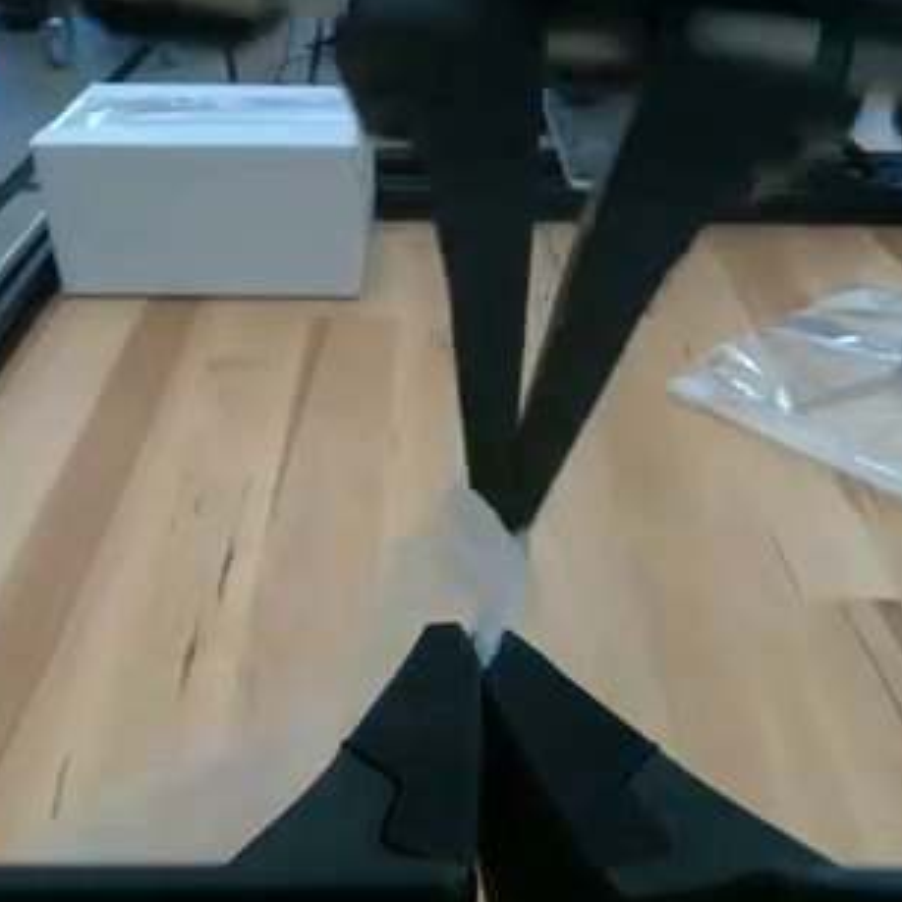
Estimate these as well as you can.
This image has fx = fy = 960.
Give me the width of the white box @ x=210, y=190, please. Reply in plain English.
Roughly 11.1 cm.
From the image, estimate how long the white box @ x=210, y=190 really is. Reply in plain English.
My estimate is 16.1 cm.
